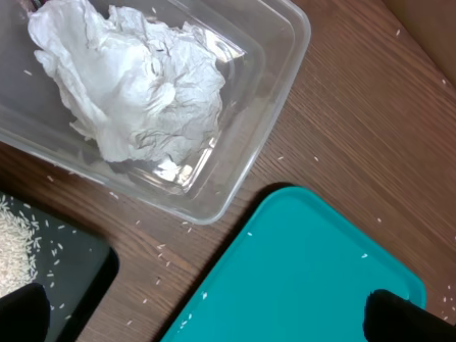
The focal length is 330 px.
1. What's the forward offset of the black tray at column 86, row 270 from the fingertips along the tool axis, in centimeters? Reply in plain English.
To be level with the black tray, the gripper must still advance 19.9 cm.
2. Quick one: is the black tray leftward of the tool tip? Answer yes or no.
Yes
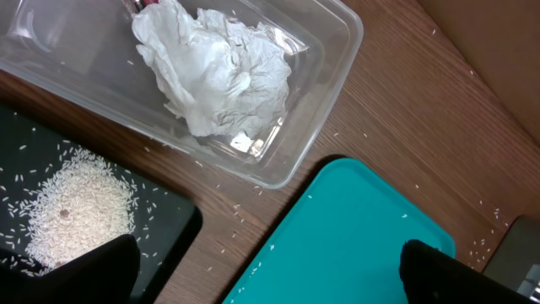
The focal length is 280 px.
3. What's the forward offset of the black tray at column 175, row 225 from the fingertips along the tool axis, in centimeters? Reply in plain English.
To be level with the black tray, the gripper must still advance 19.9 cm.
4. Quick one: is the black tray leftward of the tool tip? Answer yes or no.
Yes
